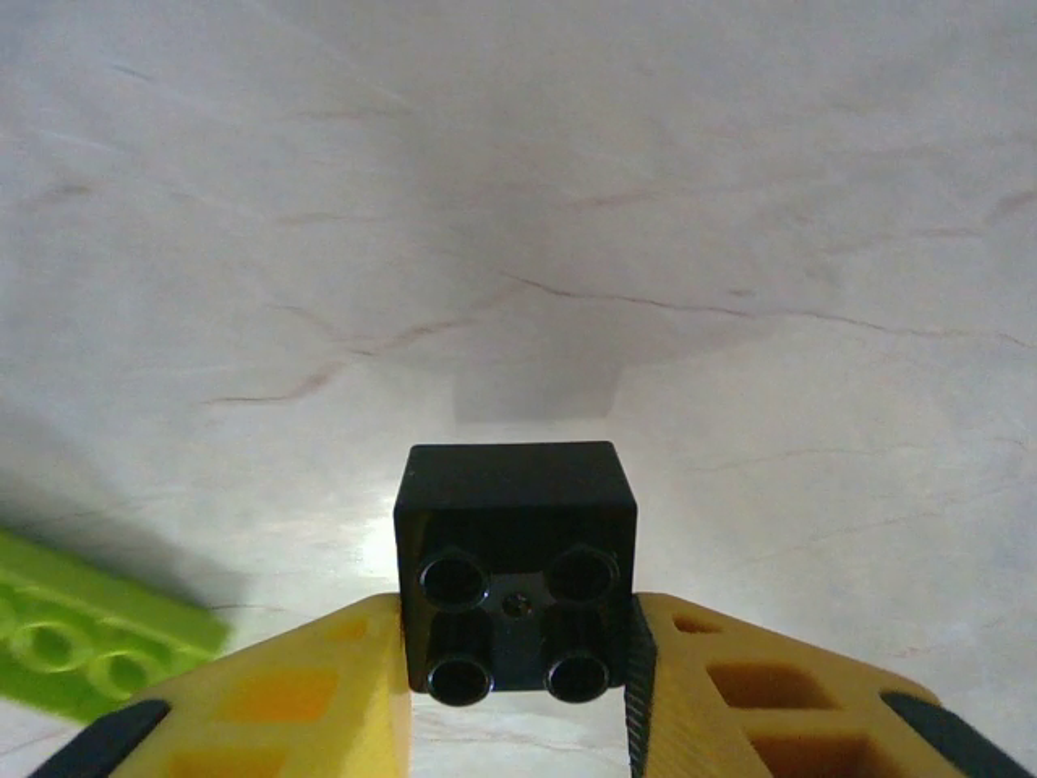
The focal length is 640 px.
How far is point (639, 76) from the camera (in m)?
0.111
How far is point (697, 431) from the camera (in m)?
0.135
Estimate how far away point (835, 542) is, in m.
0.146
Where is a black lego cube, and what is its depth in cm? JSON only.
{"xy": [512, 534], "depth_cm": 8.4}
